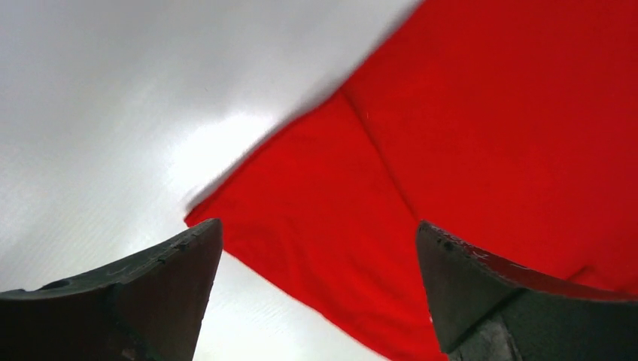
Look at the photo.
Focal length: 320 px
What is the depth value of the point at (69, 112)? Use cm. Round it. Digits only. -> 18
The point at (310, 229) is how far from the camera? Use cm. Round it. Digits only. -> 26
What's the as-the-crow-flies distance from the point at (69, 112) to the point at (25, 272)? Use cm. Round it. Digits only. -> 13
